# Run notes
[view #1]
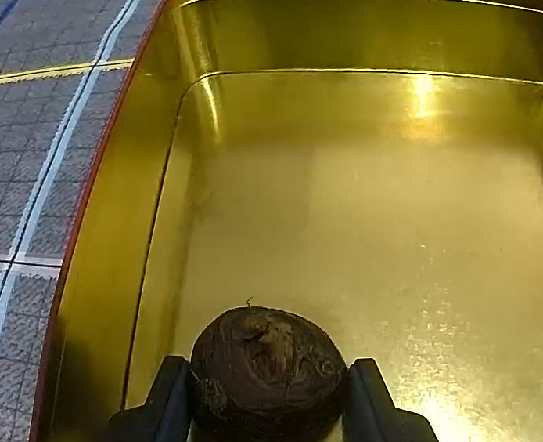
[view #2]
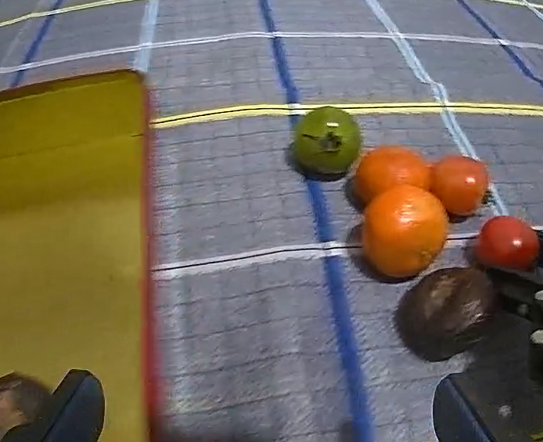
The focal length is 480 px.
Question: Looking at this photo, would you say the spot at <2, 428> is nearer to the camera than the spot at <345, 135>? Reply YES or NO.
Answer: YES

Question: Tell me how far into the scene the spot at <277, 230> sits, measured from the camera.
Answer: 23.6 centimeters

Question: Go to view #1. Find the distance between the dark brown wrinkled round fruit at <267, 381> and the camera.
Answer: 10.4 centimeters

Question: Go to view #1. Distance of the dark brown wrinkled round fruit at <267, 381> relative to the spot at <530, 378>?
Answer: 8.5 centimeters

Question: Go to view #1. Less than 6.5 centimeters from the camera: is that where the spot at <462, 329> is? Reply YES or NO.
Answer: NO

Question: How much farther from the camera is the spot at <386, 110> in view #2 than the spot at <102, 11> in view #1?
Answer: 5.3 centimeters

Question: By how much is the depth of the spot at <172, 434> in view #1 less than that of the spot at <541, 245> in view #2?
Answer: 11.9 centimeters

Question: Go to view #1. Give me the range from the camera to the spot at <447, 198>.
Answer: 16.2 centimeters

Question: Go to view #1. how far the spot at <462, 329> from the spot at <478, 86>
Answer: 11.0 centimeters

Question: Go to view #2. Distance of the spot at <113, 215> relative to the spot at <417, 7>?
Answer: 35.2 centimeters

